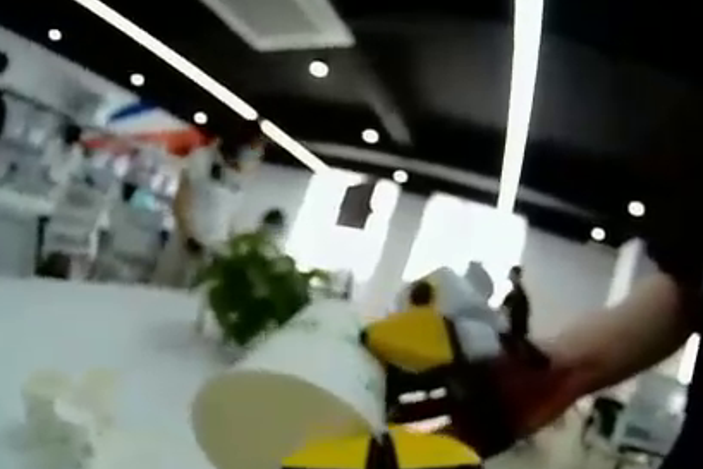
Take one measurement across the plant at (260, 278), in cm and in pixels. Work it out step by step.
Actual span ~ 23.6 cm
Endpoints: (213, 313), (290, 257)
Span in pixels = sqrt((290 - 213)**2 + (313 - 257)**2) = 95 px
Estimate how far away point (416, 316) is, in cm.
16.7
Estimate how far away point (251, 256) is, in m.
0.825
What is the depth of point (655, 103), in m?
1.985
